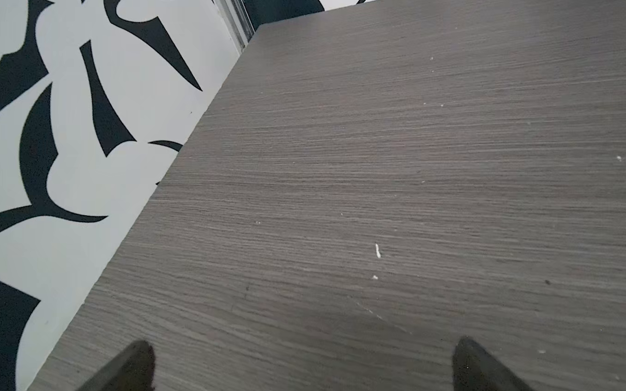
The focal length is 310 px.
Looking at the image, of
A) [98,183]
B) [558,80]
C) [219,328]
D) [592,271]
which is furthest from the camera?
[98,183]

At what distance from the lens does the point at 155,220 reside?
30.3 centimetres

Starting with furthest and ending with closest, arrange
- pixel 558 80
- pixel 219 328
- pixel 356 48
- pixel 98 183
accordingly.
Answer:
pixel 356 48 → pixel 98 183 → pixel 558 80 → pixel 219 328

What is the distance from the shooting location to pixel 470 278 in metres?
0.189

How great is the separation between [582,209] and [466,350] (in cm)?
15.7

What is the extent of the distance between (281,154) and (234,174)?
0.052m

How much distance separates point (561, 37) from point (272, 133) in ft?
0.927

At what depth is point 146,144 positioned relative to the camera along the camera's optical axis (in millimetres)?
390

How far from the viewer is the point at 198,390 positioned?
0.192 meters

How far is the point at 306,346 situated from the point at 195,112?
1.273ft

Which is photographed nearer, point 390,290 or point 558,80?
point 390,290

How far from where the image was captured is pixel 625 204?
0.626 feet

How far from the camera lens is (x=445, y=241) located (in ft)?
0.676

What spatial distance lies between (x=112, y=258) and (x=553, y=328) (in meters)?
0.337

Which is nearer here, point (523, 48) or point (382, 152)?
point (382, 152)

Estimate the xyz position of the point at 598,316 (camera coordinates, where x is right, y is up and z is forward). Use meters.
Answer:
(0.138, -0.055, 0.162)

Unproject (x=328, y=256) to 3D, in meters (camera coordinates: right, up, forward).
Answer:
(0.011, -0.040, 0.223)

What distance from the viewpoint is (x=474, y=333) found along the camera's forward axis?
0.563 ft

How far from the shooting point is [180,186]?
0.327 meters

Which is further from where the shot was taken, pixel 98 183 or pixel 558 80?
pixel 98 183

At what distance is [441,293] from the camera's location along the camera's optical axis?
0.618ft

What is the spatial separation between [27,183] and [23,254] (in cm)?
6.2

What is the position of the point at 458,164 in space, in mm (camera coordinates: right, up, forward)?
(108, 22, 239)
